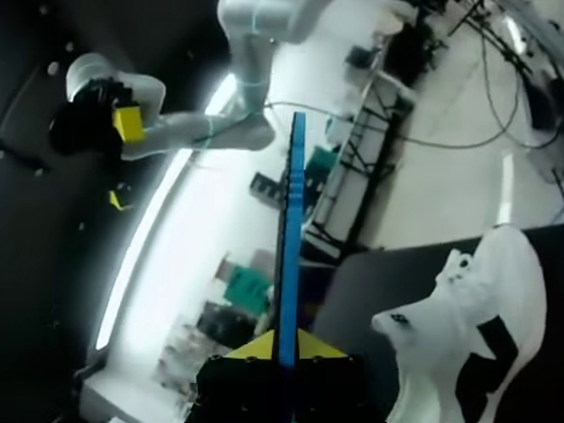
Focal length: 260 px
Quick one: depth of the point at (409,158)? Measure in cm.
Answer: 270.4cm
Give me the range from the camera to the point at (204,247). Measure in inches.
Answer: 122.5in
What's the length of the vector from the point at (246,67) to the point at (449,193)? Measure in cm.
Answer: 176.6cm
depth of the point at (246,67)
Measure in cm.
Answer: 51.8cm
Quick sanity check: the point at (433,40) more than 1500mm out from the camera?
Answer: Yep
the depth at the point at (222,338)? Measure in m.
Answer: 2.483m
